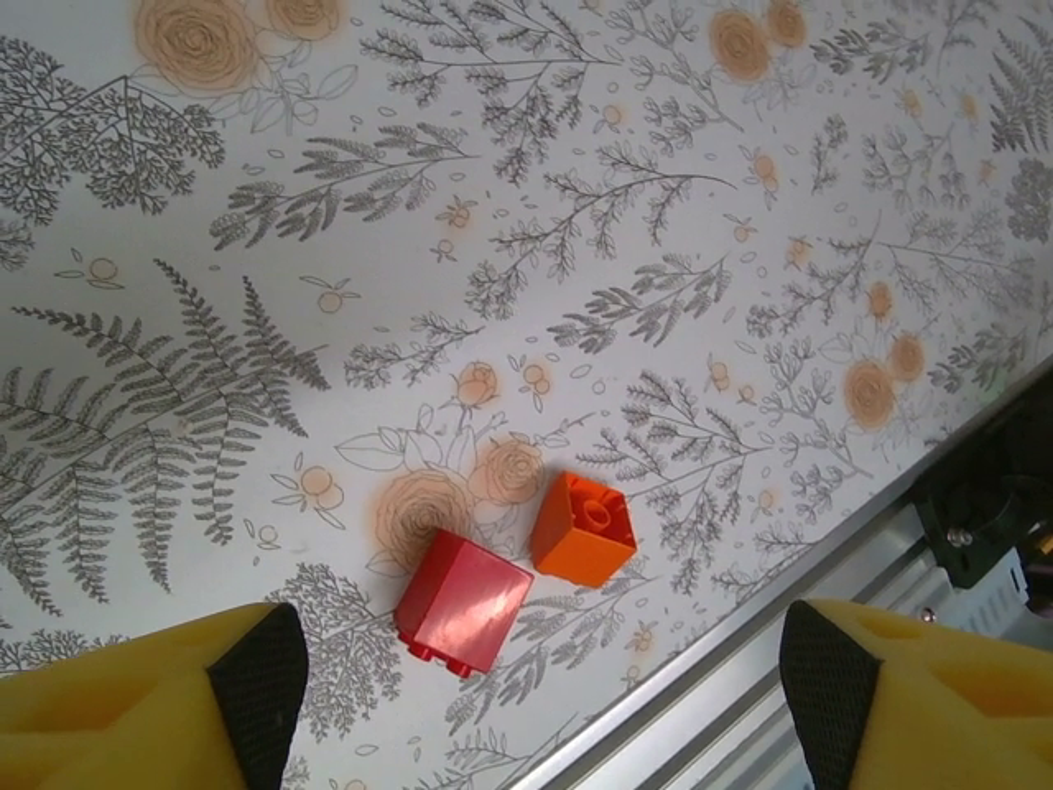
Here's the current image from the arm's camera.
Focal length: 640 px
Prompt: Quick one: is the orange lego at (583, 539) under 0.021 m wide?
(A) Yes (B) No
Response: B

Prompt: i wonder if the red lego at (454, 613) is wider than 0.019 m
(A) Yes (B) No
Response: A

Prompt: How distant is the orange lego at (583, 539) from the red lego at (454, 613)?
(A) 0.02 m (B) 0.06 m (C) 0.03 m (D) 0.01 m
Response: B

